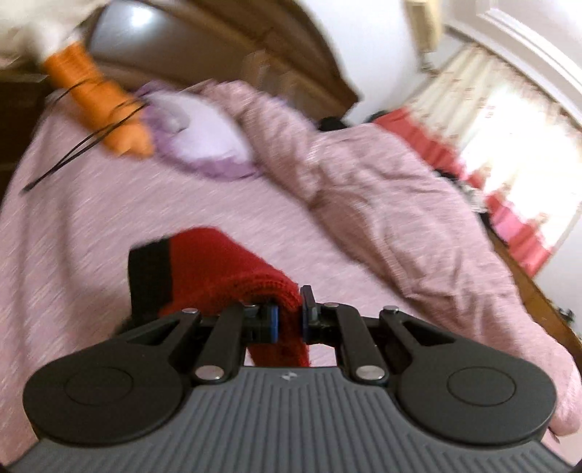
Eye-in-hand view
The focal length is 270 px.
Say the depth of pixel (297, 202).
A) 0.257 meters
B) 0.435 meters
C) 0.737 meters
C) 0.737 meters
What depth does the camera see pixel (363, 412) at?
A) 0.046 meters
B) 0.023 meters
A) 0.046 meters
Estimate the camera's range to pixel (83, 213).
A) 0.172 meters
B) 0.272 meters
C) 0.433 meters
B) 0.272 meters
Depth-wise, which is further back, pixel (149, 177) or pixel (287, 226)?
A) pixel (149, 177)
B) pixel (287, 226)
B) pixel (287, 226)
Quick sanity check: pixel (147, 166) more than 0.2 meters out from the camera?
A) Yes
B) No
A) Yes
